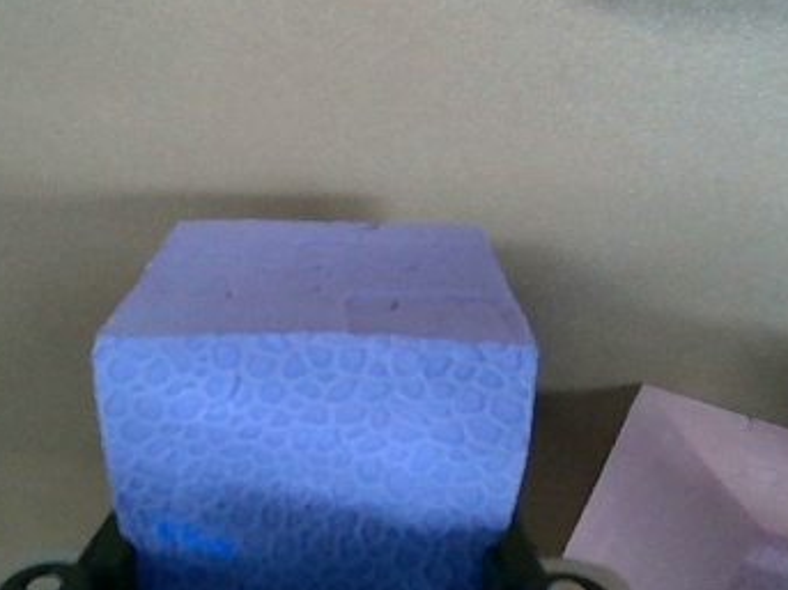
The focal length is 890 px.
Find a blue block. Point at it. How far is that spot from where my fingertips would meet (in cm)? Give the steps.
Where the fingertips would meet: pixel (323, 539), depth: about 16.4 cm
Blue block: pixel (318, 386), depth: about 11.8 cm
Ahead = object depth - fingertip depth = 11.8 - 16.4 = -4.6 cm
Right of the fingertips: about 0.2 cm
Down from the fingertips: about -3.8 cm
Total distance = sqrt(ahead^2 + right^2 + down^2) = sqrt((-4.6)^2 + 0.2^2 + (-3.8)^2) = 6.0 cm
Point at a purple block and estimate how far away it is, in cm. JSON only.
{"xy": [717, 501], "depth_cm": 18.0}
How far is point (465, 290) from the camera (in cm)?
13.3
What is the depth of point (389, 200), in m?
0.210
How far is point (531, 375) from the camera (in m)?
0.119
